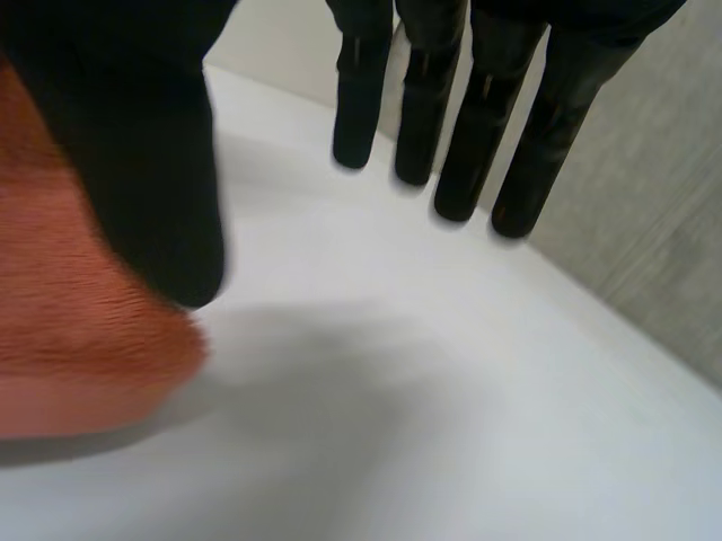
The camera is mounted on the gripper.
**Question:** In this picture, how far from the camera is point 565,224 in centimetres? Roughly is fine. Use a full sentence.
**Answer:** From the lens, point 565,224 is about 61cm away.

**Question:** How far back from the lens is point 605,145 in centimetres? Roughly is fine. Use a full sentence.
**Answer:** The image puts point 605,145 at a depth of 58cm.

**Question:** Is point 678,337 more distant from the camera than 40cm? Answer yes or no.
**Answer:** yes

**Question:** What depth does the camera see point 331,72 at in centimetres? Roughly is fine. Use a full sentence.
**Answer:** Seen from the camera, point 331,72 lies at a depth of 79cm.

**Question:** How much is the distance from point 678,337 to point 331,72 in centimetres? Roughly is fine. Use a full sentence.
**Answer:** The actual distance between point 678,337 and point 331,72 is close to 66cm.

